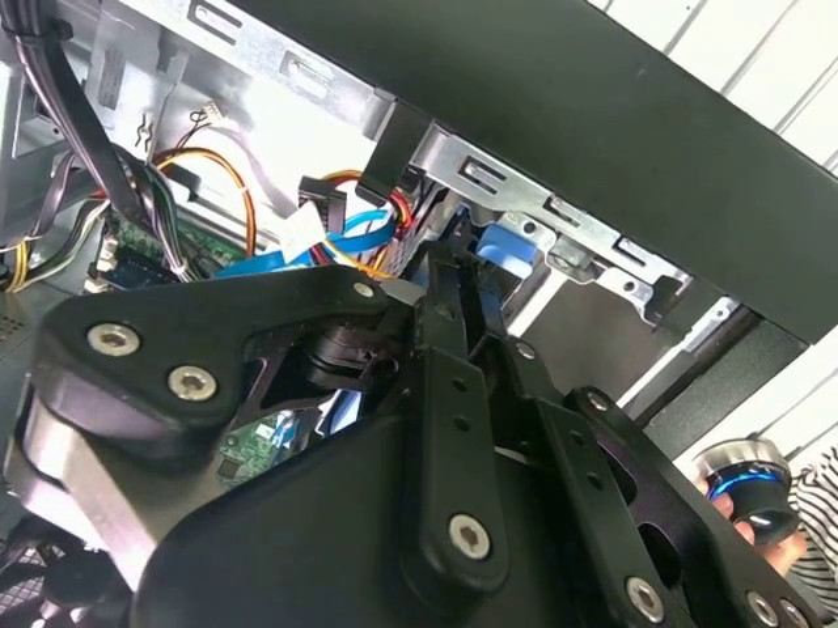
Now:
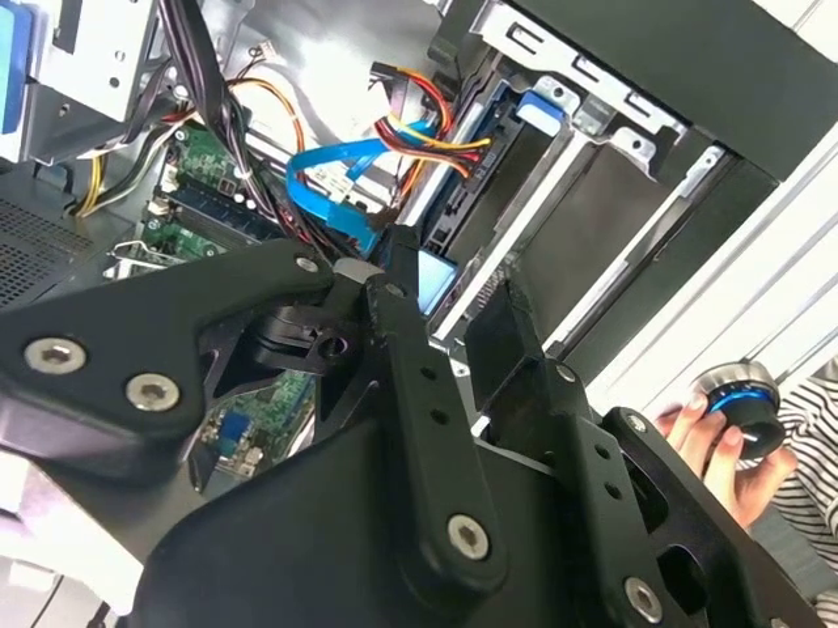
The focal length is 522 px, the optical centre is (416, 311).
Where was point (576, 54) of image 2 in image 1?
[549, 194]
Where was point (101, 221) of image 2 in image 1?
[38, 293]
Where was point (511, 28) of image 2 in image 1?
[463, 162]
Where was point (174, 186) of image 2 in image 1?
[111, 264]
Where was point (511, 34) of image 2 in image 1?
[463, 170]
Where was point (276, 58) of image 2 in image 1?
[224, 121]
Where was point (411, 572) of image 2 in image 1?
on the gripper
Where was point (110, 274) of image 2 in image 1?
hidden
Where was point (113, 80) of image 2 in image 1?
out of view
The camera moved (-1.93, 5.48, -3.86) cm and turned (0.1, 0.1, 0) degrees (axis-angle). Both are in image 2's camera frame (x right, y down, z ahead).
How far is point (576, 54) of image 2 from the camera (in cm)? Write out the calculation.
Same point in image 1: (549, 194)
Lens distortion: small
With the camera's turn undone = (549, 194) rotated by (-0.1, -0.1, 0) degrees = (548, 195)
Shift in y = 195 - 54 = 141 px
Pixels from centre = 195 - 311 = -116 px
Depth = (focal length * move down - pixels from centre * move ahead) / shift = (522 * 5.48 - (-116) * (-3.86)) / 141 = (2860.56 - 447.76) / 141 = 2412.8 / 141 = 17.1 cm
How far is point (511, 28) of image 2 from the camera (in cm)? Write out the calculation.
Same point in image 1: (463, 162)
Lens distortion: small
With the camera's turn undone = (463, 162) rotated by (-0.1, -0.1, 0) degrees = (462, 163)
Shift in y = 163 - 28 = 135 px
Pixels from centre = 163 - 311 = -148 px
Depth = (focal length * move down - pixels from centre * move ahead) / shift = (522 * 5.48 - (-148) * (-3.86)) / 135 = (2860.56 - 571.28) / 135 = 2289.28 / 135 = 17.0 cm
